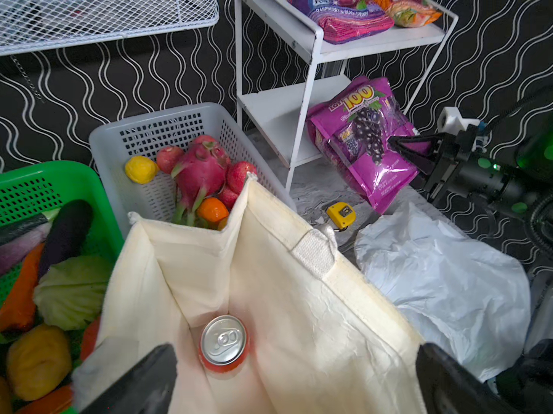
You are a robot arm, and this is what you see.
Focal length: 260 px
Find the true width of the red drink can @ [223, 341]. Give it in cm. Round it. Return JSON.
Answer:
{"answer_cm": 6}
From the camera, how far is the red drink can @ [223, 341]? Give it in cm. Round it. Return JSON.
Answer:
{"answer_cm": 32}
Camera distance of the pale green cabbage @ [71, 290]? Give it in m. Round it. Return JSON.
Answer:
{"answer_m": 0.34}
